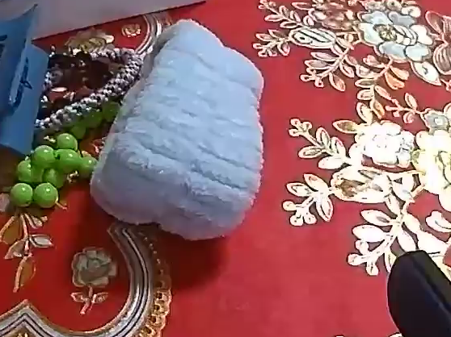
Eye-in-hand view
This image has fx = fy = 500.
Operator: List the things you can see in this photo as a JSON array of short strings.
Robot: ["fluffy pale blue fabric item", "bright green beads", "beaded jewelry", "blue object at the left edge", "red floral tablecloth", "black gripper tip"]
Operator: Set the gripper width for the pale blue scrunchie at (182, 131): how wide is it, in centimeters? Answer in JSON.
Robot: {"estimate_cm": 5.0}
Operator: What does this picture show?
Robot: A fluffy, pale blue fabric item lies on a red tablecloth with a floral pattern, next to some beaded jewelry and a blue object.
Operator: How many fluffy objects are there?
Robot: There is one fluffy object.
